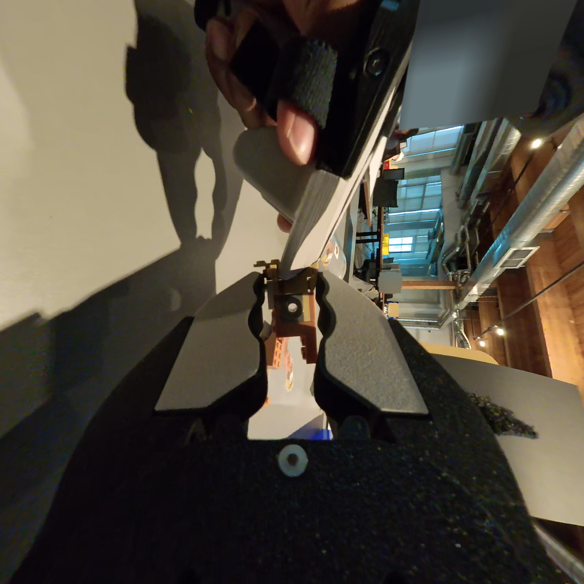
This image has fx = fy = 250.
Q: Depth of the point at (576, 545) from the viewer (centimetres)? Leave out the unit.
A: 310.2
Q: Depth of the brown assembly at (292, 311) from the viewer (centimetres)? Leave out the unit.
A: 13.5
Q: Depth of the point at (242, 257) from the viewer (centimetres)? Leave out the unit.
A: 20.7
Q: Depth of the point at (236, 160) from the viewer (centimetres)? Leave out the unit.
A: 11.9
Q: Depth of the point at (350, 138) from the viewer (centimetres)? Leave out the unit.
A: 9.6
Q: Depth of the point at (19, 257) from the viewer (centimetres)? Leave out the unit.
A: 8.3
